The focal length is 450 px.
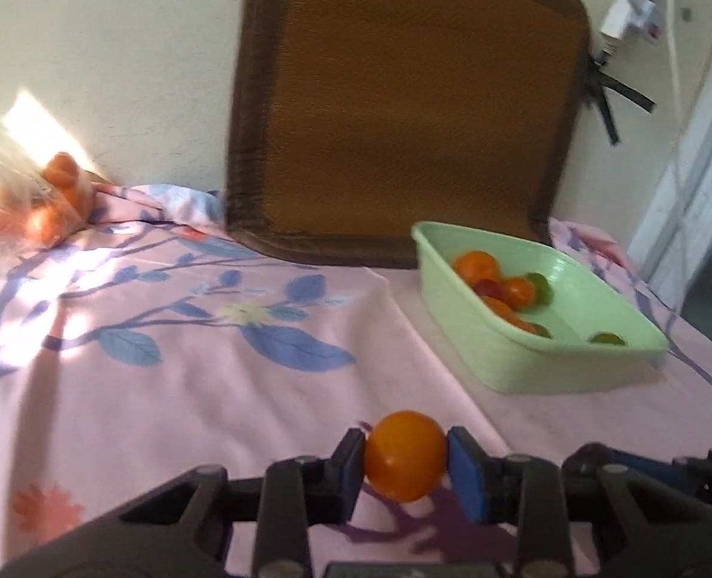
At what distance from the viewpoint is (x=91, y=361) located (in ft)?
0.675

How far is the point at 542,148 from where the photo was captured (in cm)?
47.7

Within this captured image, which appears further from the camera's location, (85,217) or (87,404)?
(85,217)

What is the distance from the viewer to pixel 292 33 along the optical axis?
34.8 cm

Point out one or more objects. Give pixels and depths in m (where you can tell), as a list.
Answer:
- pink flowered cloth (175, 367): 0.219 m
- brown woven mat (407, 104): 0.412 m
- small orange fruit (406, 456): 0.135 m
- cable (676, 104)
- light green tub (545, 360): 0.238 m

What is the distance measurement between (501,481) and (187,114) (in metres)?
0.396

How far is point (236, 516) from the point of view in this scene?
0.090 m

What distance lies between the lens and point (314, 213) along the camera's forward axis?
1.430 feet

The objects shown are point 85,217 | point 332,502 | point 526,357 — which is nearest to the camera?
point 332,502

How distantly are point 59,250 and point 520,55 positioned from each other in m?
0.470

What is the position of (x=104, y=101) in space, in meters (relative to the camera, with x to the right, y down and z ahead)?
(-0.233, -0.175, 0.334)

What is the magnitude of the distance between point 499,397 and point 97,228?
0.351m

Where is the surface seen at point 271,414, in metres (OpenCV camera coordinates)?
(-0.042, 0.060, 0.208)

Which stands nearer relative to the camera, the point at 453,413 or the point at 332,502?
the point at 332,502

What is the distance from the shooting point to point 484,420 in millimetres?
230

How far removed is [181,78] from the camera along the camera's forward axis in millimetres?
351

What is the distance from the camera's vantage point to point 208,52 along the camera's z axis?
13.60 inches

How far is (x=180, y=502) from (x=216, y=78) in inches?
14.89
